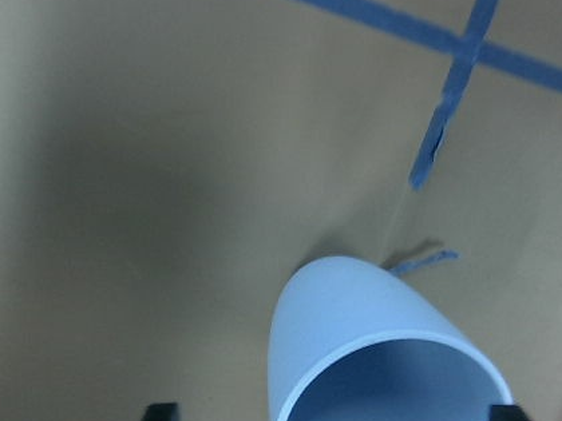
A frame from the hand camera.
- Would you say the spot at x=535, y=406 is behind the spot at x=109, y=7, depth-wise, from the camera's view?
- yep
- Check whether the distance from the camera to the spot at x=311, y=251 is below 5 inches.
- nope
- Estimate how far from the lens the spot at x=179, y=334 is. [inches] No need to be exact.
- approximately 13 inches
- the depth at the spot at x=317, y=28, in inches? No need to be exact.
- approximately 11 inches
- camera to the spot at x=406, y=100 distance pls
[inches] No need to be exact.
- approximately 12 inches
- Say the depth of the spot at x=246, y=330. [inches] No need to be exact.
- approximately 13 inches
